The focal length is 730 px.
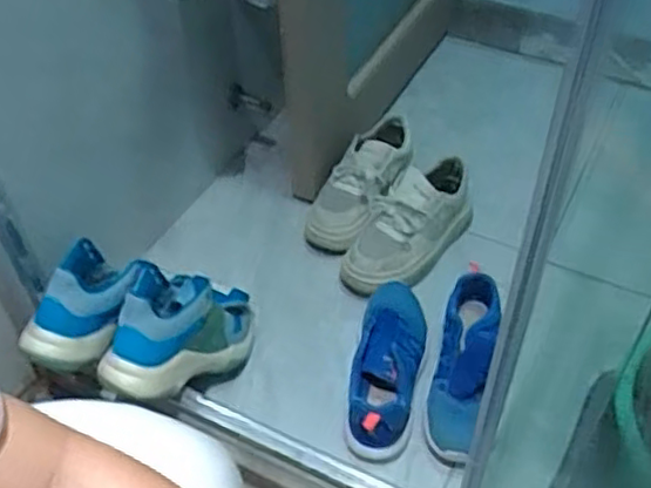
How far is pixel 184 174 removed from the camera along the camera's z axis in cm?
131.4

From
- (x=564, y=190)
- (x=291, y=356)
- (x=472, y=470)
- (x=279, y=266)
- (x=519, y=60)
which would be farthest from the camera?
(x=519, y=60)

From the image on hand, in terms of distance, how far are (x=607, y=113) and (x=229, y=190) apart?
0.787 meters

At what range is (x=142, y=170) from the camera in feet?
4.099

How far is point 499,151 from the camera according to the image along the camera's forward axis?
4.874 ft

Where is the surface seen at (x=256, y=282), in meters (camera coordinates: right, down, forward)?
(-0.112, 0.062, 1.195)

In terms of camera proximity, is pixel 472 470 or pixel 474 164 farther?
pixel 474 164

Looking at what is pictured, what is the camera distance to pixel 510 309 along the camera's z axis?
117.6 centimetres

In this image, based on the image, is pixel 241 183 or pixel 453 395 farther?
pixel 241 183

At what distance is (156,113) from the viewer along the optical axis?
4.093 ft

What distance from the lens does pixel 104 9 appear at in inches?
36.38

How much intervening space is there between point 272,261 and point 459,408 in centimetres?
42.0

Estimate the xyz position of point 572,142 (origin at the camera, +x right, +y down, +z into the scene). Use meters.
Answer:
(0.495, -0.203, 1.455)

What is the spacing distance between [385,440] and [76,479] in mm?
633

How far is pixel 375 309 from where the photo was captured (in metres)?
1.034

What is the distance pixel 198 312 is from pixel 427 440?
342 mm

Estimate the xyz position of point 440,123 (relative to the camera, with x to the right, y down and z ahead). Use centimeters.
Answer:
(23.5, -24.5, 149.2)

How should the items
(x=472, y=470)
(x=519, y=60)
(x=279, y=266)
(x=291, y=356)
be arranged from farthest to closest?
(x=519, y=60) → (x=279, y=266) → (x=291, y=356) → (x=472, y=470)

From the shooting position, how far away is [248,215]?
127.8 centimetres

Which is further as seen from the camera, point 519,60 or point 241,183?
point 519,60

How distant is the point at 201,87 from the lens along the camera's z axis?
129.9cm

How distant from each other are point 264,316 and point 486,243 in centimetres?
39.1

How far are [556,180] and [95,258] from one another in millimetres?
865
